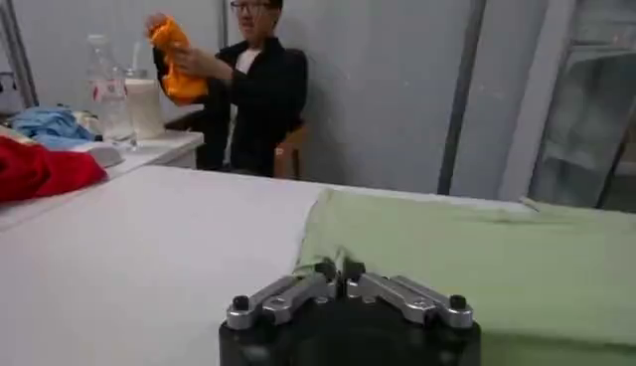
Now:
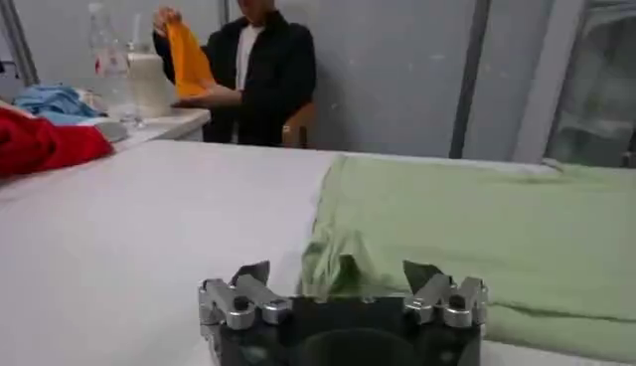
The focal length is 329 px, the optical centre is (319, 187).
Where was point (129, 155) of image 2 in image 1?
[123, 181]
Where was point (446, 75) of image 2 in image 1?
[437, 101]
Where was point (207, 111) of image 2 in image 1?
[200, 135]
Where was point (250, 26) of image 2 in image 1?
[249, 50]
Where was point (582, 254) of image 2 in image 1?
[549, 299]
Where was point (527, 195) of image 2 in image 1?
[503, 235]
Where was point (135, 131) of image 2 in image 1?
[129, 155]
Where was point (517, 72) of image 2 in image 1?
[505, 100]
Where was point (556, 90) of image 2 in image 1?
[542, 120]
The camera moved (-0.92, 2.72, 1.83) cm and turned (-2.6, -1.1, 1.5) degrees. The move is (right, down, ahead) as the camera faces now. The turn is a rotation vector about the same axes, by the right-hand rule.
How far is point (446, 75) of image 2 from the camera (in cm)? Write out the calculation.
In image 1: (437, 101)
Lens distortion: small
Corrected for the turn = (437, 101) rotated by (2.6, 1.1, -1.5) degrees = (443, 81)
Disparity in y = 81 − 75 = 6 px, too small to triangulate
Estimated depth ≈ 164.3 cm
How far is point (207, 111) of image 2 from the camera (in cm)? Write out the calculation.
In image 1: (200, 135)
Lens distortion: small
Corrected for the turn = (200, 135) rotated by (2.6, 1.1, -1.5) degrees = (205, 123)
Disparity in y = 123 − 111 = 12 px
Pixels from centre = 123 − 187 = -64 px
Depth = (focal length × move down − pixels from centre × move ahead) ÷ disparity = (329 × 2.72 − (-64) × 1.83) ÷ 12 = (894.88 − (-117.12)) ÷ 12 = 1012 ÷ 12 = 84.3 cm
